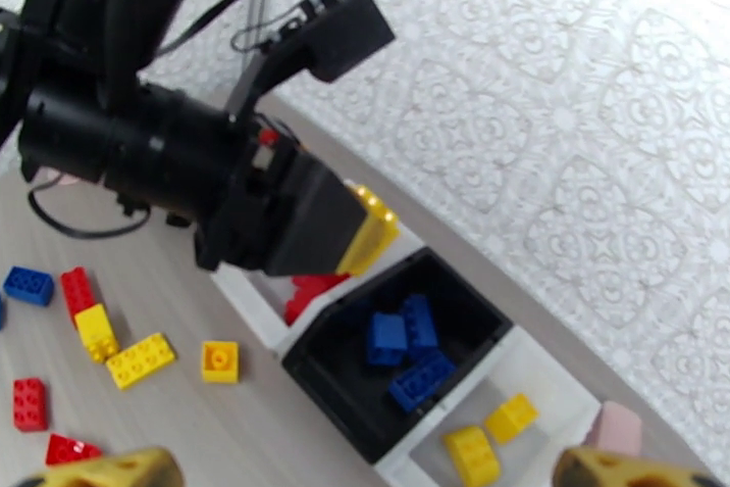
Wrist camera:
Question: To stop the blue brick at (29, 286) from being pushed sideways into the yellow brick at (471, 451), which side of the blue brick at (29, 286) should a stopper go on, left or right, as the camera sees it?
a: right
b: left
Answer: a: right

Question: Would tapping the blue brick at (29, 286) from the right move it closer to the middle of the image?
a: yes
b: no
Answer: b: no

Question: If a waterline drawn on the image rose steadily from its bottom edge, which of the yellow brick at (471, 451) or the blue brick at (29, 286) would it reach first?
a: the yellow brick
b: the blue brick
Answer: a: the yellow brick

